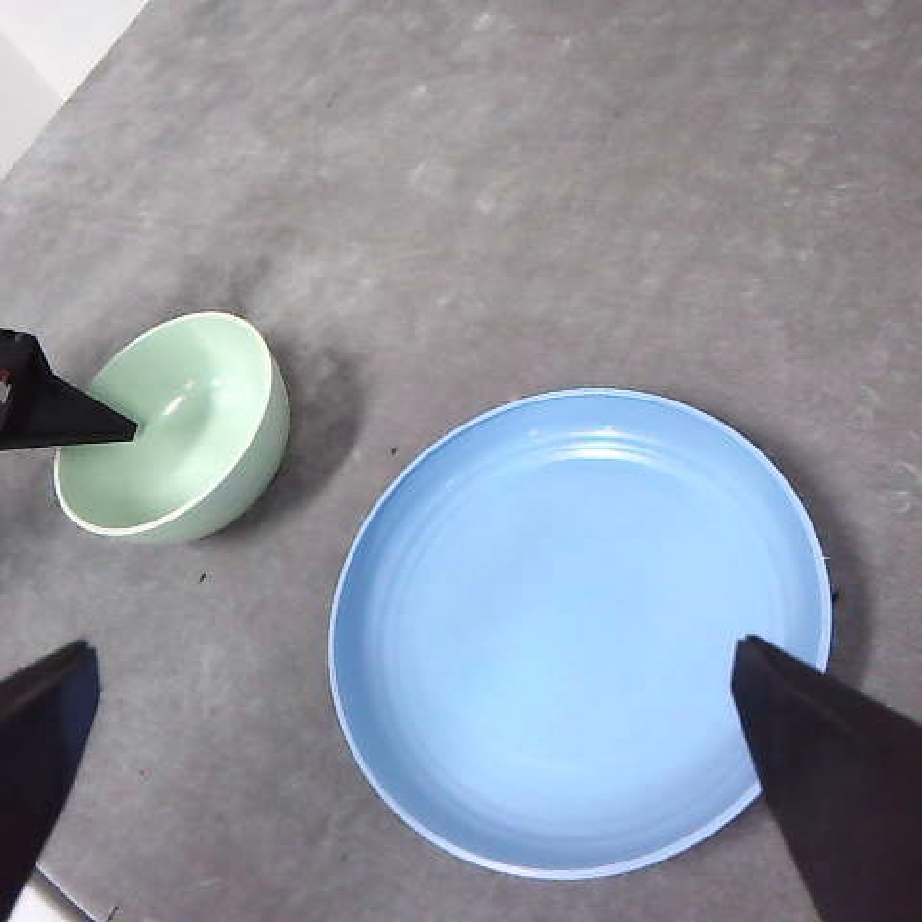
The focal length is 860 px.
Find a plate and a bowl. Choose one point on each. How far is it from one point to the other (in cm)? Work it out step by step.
Plate: at (582, 627), depth ≈ 35.1 cm
Bowl: at (198, 435), depth ≈ 49.7 cm
Gap across the image ≈ 20.9 cm
Depth gap = 49.7 - 35.1 = 14.6 cm
Total distance = √(gap across the image² + depth gap²) = √(20.9² + 14.6²) = 25.5 cm
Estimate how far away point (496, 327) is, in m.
0.455
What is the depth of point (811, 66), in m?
0.455
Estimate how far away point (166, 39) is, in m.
0.794
